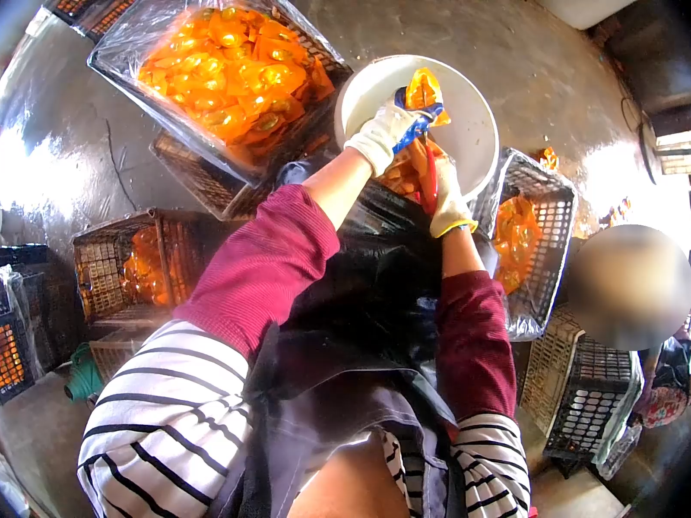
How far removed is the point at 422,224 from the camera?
381 mm

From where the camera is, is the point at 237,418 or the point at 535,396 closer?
the point at 237,418

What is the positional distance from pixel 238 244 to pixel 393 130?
0.229 m

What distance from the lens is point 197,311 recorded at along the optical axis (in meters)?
0.174

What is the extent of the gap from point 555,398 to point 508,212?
0.705 metres

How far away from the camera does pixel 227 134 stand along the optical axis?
1.396ft

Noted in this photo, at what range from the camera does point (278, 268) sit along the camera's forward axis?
24.7 cm

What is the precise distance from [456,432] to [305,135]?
1.666 feet

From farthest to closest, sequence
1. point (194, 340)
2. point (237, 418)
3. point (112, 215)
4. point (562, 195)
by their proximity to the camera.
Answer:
point (112, 215) > point (562, 195) > point (194, 340) > point (237, 418)

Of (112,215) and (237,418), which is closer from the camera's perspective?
(237,418)

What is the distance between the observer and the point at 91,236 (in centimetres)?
59.6

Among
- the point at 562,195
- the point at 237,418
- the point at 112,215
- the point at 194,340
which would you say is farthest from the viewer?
the point at 112,215

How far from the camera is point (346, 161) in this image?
303 millimetres

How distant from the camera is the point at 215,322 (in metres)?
0.171

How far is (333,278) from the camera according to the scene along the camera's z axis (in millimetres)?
371

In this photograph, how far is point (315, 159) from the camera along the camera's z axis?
1.131 ft

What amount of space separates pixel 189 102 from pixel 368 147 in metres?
0.412

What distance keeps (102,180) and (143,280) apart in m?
0.487

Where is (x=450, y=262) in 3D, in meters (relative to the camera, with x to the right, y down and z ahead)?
(0.141, 0.005, 0.338)

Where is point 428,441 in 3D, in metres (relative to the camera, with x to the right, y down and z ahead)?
(0.074, 0.157, 0.182)

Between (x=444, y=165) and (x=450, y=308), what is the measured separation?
19.4 centimetres

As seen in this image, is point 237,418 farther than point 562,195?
No

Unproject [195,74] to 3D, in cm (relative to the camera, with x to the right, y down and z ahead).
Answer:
(-29.7, -37.4, 37.7)
